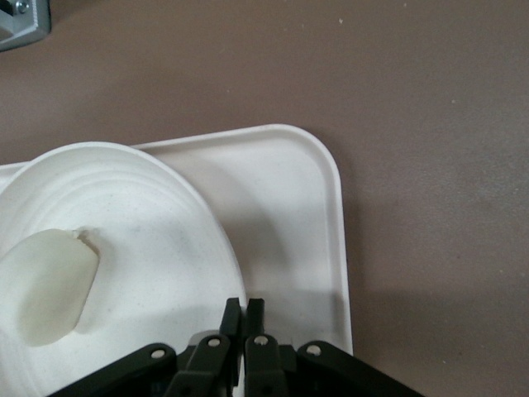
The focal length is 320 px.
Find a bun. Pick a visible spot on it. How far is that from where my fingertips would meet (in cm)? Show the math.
Where the fingertips would meet: at (245, 316), depth ≈ 16.4 cm
Bun: at (50, 285), depth ≈ 16.0 cm
Forward = object depth − fingertip depth = 16.0 − 16.4 = -0.4 cm
Right of the fingertips ≈ -9.8 cm
Down from the fingertips ≈ -1.6 cm
Distance = √(forward² + right² + down²) = √((-0.4)² + (-9.8)² + (-1.6)²) = 9.9 cm
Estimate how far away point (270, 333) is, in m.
0.167
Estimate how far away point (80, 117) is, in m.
0.215
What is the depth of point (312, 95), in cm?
17.2
